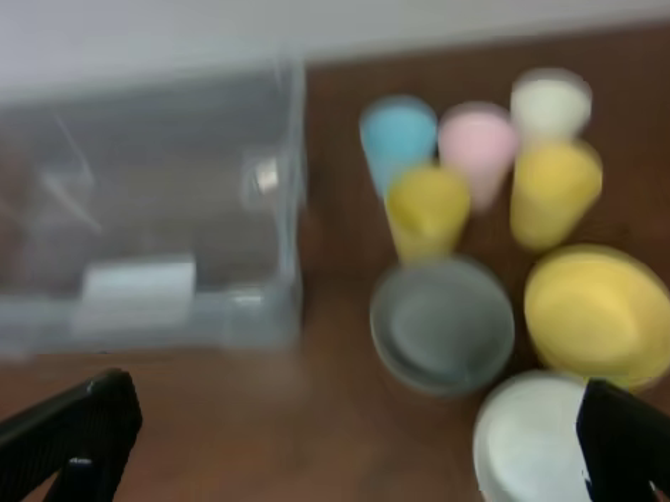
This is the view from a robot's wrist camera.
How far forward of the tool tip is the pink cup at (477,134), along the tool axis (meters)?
About 0.40 meters.

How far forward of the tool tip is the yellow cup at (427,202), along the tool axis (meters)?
About 0.35 meters.

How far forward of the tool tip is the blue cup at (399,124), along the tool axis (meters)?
About 0.42 meters.

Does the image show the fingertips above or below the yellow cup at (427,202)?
In the image, the fingertips are below the yellow cup at (427,202).

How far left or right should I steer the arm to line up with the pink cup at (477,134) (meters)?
Just about 0.13 meters right.

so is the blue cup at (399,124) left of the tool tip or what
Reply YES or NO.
NO

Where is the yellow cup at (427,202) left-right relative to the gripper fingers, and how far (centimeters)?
7 centimeters right or so.

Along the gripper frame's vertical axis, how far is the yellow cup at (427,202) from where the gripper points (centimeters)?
It's 8 centimeters down in the gripper's frame.

